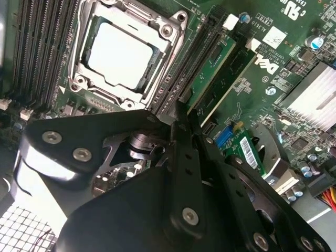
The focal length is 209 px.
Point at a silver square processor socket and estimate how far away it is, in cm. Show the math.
Pixel: (122, 49)
Endpoints: (92, 44), (144, 73)
Size in the image = √((144 − 92)² + (73 − 44)²) = 60 px
Real size ≈ 4.4 cm
Depth = focal length × real size / size in the image = 209 × 4.4 / 60 = 15.3 cm
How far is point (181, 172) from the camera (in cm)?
8.3
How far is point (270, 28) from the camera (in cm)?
14.8
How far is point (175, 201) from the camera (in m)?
0.068
